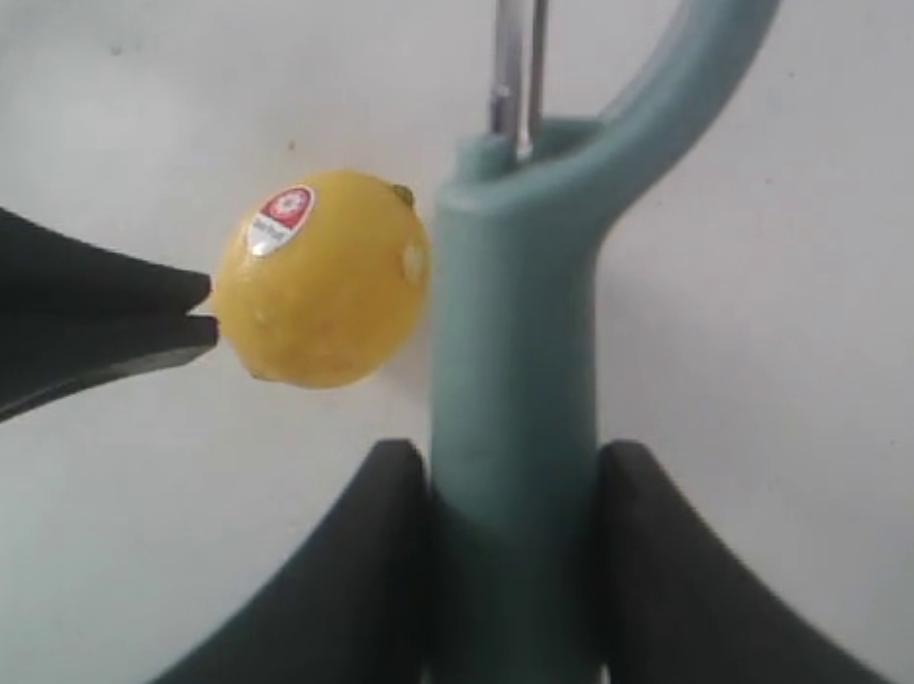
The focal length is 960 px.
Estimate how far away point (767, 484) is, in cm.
29.1
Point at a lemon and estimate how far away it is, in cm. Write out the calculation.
Position in the image: (323, 276)
Opposite edges: (303, 385), (341, 169)
Size in pixels = sqrt((341 - 303)^2 + (385 - 169)^2) = 219 px
Physical size ≈ 6.1 cm
Depth = focal length * physical size / size in pixels = 960 * 6.1 / 219 = 26.7 cm
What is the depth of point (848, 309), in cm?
28.6
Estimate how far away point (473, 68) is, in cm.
29.8
